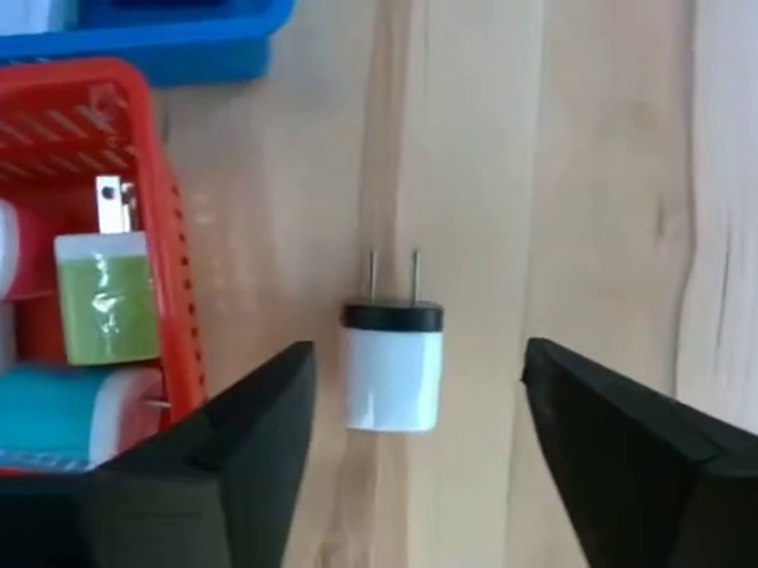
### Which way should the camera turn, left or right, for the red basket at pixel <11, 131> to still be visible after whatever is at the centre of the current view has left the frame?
left

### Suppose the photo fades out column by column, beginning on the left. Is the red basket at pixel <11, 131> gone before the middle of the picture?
yes

